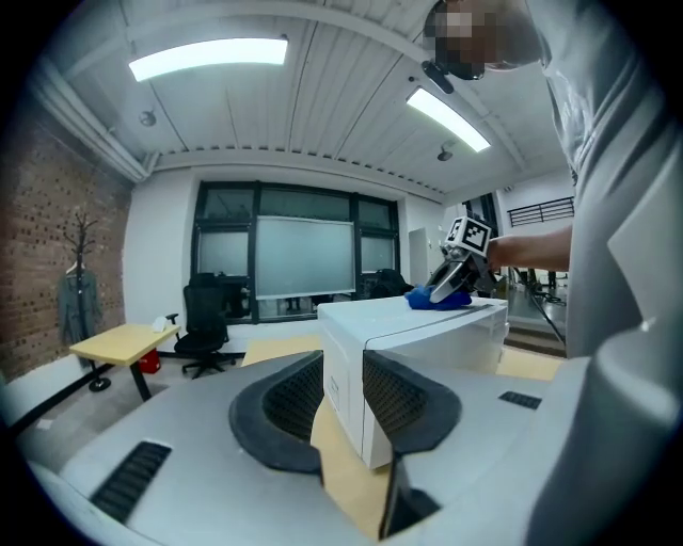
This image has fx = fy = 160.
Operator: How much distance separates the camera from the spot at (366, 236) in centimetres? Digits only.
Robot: 300.1
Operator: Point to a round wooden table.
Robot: No round wooden table in view.
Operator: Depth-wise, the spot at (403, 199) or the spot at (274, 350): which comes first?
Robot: spot at (274, 350)
